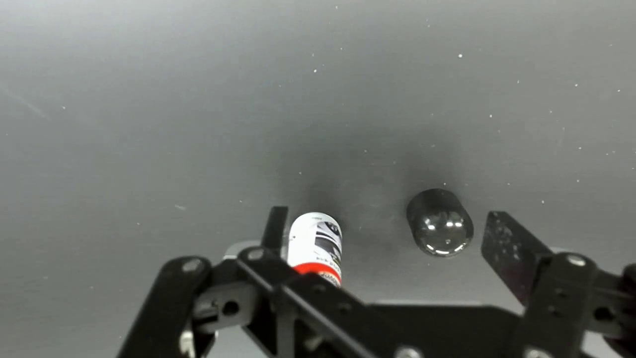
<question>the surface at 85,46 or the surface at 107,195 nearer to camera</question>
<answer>surface at 85,46</answer>
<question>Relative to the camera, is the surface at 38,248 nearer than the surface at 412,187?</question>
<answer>no</answer>
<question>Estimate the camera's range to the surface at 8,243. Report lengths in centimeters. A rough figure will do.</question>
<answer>41</answer>
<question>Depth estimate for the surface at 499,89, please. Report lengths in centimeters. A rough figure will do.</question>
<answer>31</answer>
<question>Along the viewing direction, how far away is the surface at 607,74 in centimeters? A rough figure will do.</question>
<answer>30</answer>
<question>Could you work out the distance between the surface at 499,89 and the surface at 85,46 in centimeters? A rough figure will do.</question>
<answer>36</answer>
